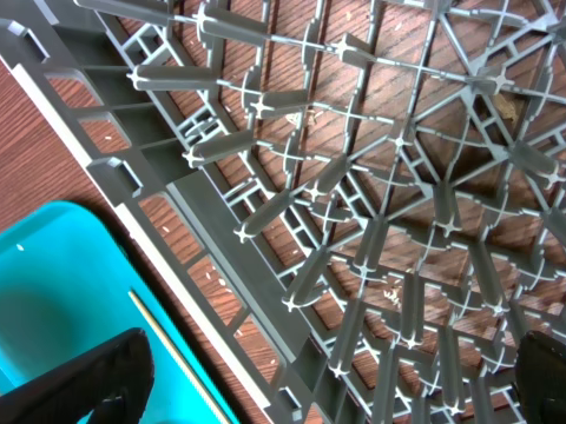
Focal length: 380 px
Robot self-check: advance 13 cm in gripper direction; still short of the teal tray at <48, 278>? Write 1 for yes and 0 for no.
1

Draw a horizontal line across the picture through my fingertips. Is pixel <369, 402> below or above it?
below

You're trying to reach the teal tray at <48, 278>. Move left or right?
left

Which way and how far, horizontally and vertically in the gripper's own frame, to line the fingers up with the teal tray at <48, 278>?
left by 30.2 cm and down by 16.1 cm

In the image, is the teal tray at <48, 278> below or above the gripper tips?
above

